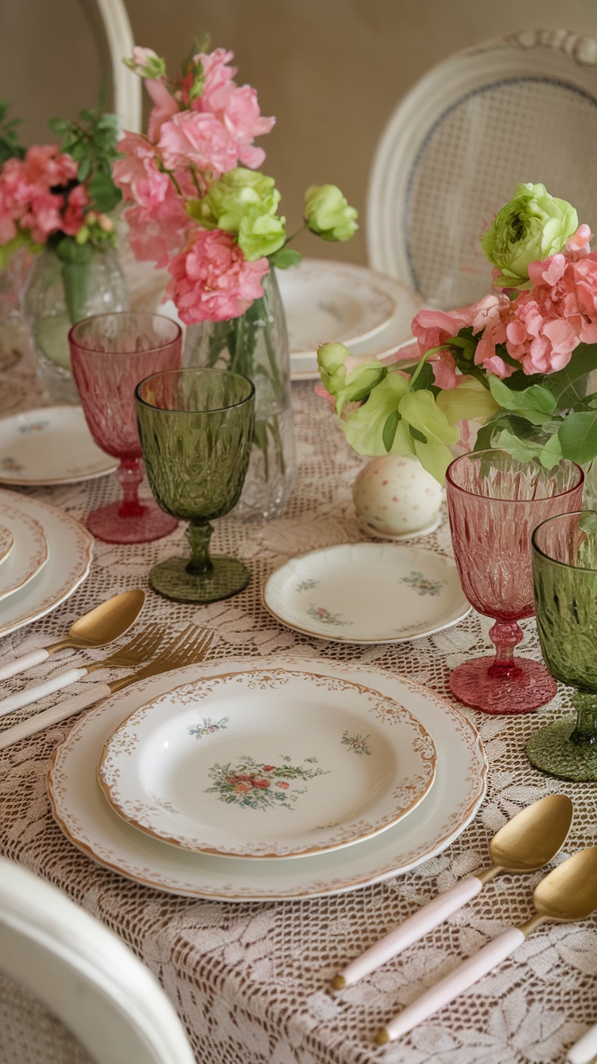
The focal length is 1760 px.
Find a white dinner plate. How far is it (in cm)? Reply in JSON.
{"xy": [265, 873], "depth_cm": 102.1}
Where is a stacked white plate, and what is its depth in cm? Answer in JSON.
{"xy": [268, 778], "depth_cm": 111.7}
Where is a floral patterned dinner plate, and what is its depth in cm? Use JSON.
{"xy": [267, 763], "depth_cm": 113.3}
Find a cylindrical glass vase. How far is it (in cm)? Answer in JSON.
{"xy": [272, 392], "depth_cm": 146.2}
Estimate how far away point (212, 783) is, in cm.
111.1
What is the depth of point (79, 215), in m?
1.654
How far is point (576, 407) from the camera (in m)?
1.129
